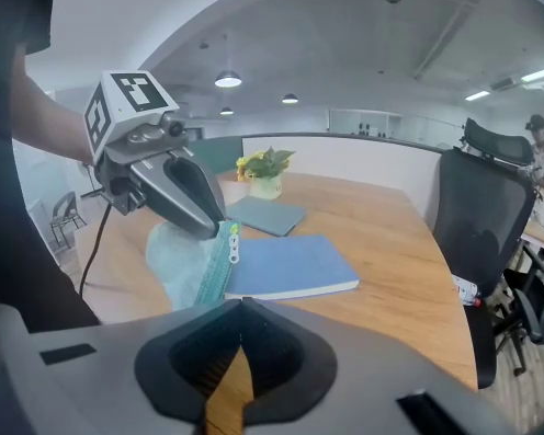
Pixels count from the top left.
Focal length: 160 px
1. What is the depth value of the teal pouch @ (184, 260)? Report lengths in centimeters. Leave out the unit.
15.4
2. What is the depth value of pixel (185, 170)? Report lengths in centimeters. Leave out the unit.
17.3
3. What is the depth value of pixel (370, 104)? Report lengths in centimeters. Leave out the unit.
434.2
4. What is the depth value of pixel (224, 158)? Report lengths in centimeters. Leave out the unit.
106.7
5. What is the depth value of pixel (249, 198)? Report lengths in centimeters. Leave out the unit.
56.1
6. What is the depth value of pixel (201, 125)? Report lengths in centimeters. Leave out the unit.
498.7
